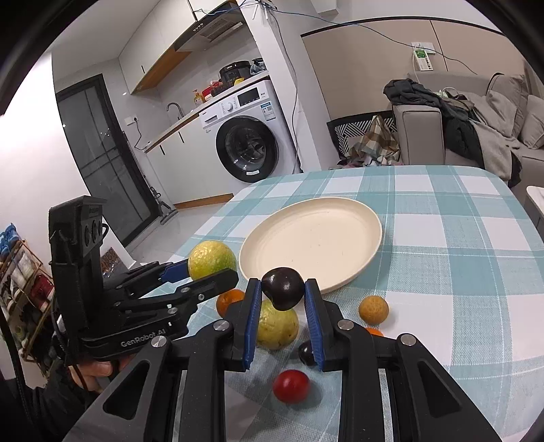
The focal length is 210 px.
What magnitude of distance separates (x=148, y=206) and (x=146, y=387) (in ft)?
8.708

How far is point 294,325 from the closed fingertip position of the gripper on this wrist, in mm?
57

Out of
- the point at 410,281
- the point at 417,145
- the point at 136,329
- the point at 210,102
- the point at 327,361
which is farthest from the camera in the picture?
the point at 210,102

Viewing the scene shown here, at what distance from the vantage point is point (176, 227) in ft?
6.421

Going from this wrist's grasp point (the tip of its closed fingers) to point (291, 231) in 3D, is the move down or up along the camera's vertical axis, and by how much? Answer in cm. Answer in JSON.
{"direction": "up", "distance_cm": 4.2}

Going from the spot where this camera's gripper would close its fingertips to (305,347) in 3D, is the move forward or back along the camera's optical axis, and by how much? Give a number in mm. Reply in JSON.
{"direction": "forward", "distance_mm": 25}

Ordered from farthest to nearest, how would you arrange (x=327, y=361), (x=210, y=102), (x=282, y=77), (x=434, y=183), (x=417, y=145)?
(x=210, y=102)
(x=282, y=77)
(x=417, y=145)
(x=434, y=183)
(x=327, y=361)

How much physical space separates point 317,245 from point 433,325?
0.185m

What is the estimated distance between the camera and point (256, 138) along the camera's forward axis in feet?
4.500

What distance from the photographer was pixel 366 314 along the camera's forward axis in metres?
0.163

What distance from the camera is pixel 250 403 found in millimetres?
141

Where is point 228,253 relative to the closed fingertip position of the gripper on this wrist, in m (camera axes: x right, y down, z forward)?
(-0.049, -0.020, 0.054)

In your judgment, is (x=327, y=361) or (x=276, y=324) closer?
(x=327, y=361)

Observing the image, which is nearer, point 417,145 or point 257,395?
point 257,395

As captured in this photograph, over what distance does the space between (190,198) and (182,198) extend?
150 mm

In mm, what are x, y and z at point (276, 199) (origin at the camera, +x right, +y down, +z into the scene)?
(-12, -81, 470)

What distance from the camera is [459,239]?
19.7 cm

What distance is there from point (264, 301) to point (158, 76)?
9.165 feet

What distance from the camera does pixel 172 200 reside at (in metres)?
2.365

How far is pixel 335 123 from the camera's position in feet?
4.760

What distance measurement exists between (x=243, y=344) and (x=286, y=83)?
50.49 inches

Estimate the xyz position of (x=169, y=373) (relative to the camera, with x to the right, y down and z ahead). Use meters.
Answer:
(-0.041, 0.050, 0.055)

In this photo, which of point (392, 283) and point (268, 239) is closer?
point (392, 283)

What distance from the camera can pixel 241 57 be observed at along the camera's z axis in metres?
1.375

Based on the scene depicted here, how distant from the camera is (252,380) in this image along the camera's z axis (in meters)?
0.161

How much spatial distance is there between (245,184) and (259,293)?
1550mm

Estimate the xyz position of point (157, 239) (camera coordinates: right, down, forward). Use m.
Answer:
(-1.311, 0.045, 1.912)
